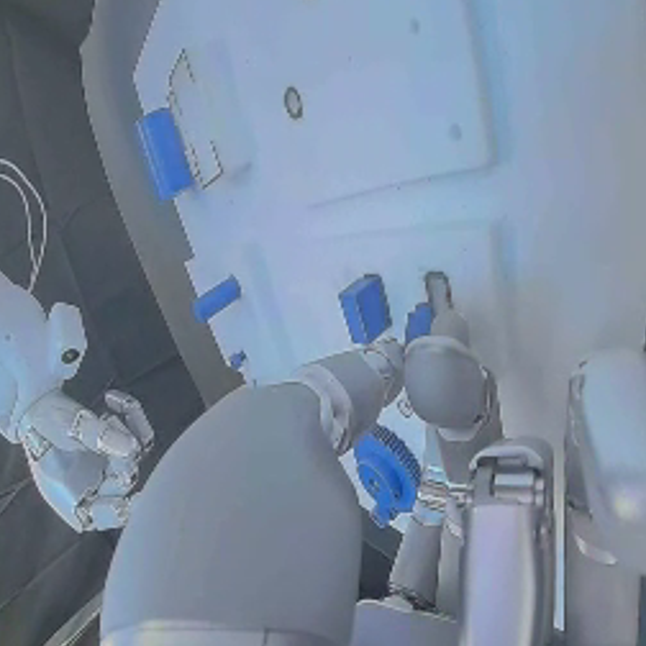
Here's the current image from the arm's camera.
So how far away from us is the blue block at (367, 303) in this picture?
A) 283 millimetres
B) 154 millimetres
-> B)
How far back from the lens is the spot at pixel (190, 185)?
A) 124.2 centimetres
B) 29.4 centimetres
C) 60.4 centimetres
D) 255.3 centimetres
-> B)
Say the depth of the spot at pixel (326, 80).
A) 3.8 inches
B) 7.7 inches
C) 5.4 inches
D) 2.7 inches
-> C)
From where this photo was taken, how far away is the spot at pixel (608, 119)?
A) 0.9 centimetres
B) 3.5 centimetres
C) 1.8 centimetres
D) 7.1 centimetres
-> D)
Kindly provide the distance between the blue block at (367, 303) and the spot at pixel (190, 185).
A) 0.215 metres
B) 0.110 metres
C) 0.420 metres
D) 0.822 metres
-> A)
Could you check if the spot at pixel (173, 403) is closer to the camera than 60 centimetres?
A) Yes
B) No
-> B)
